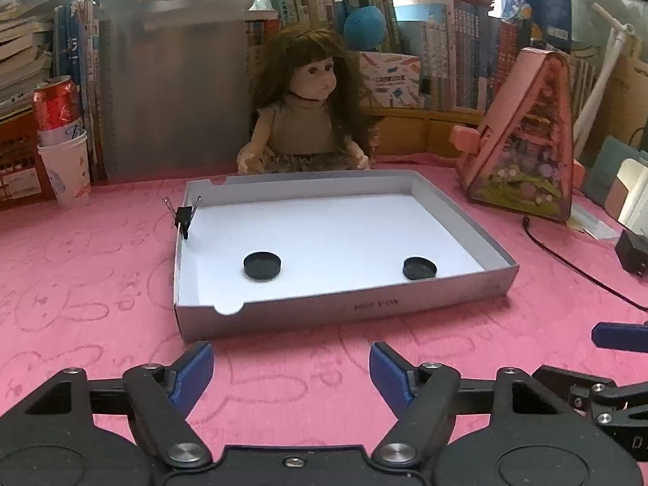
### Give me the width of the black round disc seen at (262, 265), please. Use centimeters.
About 3.4 cm across.

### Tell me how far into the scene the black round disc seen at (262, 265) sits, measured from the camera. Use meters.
Somewhere near 0.328 m.

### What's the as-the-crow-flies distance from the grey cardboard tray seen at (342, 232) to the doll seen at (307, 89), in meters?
I get 0.205 m.

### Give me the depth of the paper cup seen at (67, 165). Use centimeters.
It's 40.8 cm away.

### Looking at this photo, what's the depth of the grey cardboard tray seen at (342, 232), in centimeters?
It's roughly 39.1 cm from the lens.

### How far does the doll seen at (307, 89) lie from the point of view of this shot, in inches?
Somewhere near 17.3 in.

